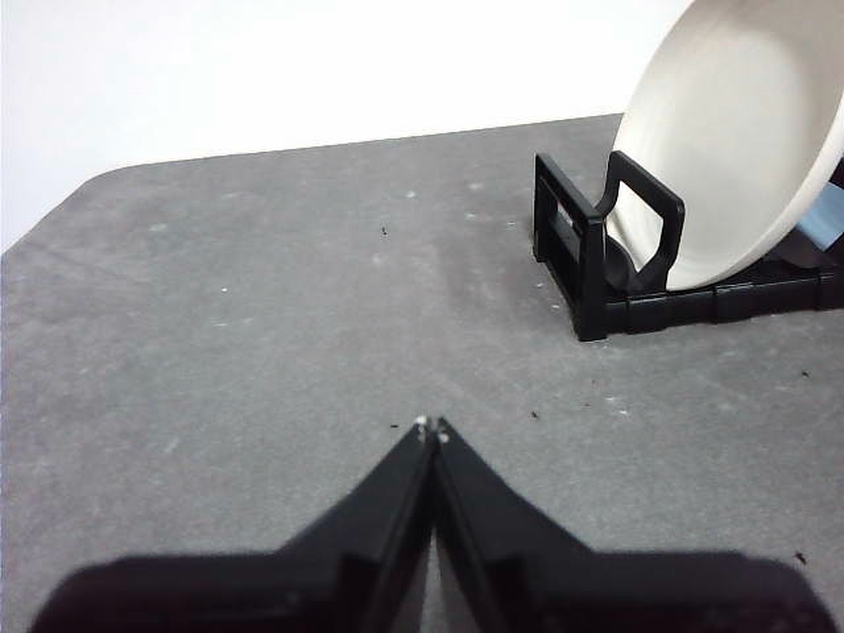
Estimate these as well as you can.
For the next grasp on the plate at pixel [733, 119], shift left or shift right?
Pretty sure it's right.

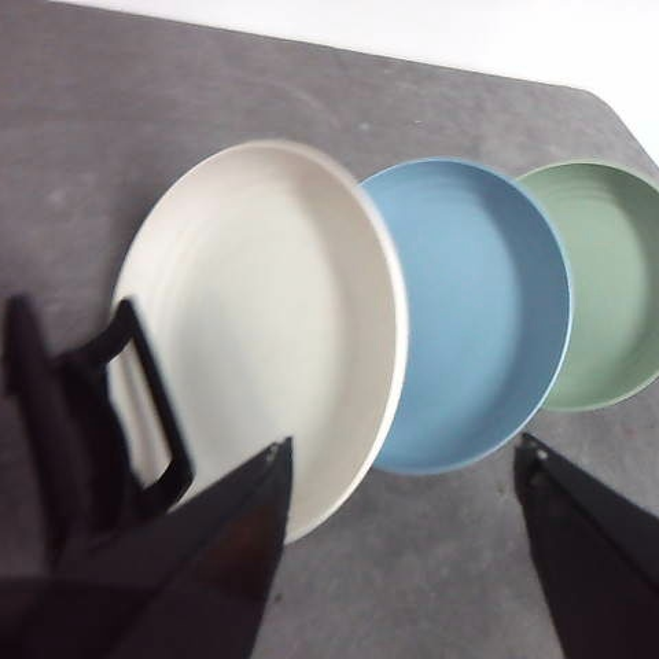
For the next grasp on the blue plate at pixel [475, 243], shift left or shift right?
Pretty sure it's right.

